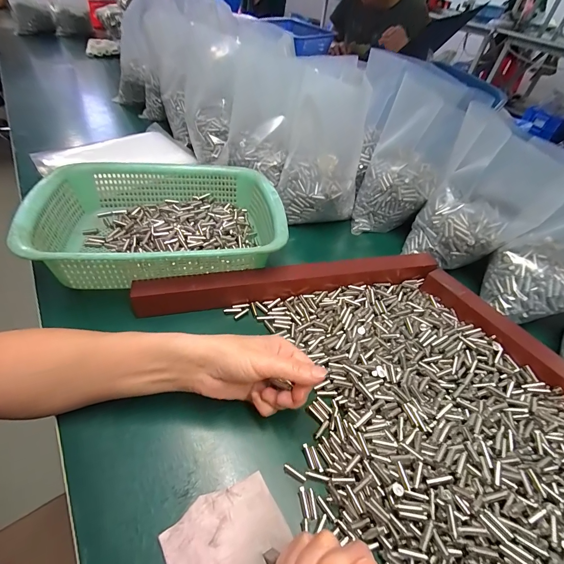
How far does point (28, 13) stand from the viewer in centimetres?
114.5

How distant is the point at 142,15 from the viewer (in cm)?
66.3

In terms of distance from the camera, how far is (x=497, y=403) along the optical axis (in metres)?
0.318

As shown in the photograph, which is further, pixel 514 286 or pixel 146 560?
pixel 514 286

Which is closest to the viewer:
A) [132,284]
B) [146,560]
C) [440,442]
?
[146,560]

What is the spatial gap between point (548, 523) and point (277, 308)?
299 mm

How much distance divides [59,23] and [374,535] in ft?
5.813

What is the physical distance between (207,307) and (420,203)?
1.186 feet

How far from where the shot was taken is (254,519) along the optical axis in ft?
0.786

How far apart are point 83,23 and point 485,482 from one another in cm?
177.0

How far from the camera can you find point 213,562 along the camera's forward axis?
218 millimetres

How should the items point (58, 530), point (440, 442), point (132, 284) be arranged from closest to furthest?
point (440, 442)
point (132, 284)
point (58, 530)

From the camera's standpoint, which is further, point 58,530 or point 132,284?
point 58,530

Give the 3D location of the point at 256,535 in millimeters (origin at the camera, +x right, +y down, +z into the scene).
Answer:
(-19, 192, 233)

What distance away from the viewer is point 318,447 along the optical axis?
0.914 feet

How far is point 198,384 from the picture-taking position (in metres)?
0.261

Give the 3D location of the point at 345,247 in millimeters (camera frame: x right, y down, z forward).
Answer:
(115, -63, 564)

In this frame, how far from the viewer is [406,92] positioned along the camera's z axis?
0.436 meters

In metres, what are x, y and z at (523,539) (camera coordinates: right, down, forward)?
(0.177, 0.188, 0.225)

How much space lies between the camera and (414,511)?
9.56 inches

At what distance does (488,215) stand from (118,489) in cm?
52.4

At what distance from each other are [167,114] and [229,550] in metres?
0.765

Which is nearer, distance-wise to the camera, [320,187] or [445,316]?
[445,316]
